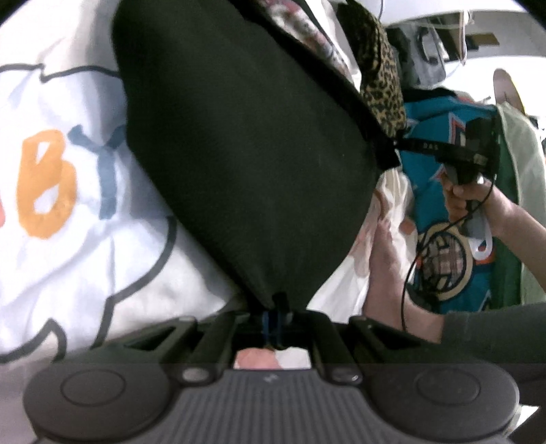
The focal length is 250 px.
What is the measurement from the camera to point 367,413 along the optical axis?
0.041 meters

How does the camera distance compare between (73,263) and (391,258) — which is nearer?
(73,263)

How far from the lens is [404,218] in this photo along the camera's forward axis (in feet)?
1.553

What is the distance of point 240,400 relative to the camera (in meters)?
0.048

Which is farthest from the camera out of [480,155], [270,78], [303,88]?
[480,155]

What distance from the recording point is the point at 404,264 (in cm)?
42.8

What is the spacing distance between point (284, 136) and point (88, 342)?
15.9 cm

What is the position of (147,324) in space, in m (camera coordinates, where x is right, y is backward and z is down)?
(-0.051, -0.093, 0.036)

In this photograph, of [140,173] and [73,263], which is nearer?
[73,263]

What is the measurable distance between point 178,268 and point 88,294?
0.041 metres

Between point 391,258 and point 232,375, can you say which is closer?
point 232,375

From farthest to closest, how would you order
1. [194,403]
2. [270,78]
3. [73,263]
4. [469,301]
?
[469,301] → [270,78] → [73,263] → [194,403]

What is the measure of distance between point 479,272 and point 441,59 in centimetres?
77.2

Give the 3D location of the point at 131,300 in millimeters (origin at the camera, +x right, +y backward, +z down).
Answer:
(-55, -88, 24)

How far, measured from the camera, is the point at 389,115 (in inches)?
15.24

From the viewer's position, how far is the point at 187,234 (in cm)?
10.7

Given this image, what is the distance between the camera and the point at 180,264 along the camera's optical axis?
0.106 meters

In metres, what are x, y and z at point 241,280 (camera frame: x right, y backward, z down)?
(-0.013, -0.116, 0.019)

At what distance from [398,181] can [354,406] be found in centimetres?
44.5

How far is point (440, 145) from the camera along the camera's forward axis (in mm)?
249

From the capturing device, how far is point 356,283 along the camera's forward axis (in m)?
0.282

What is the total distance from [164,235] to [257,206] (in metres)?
0.049

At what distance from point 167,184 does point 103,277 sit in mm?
46
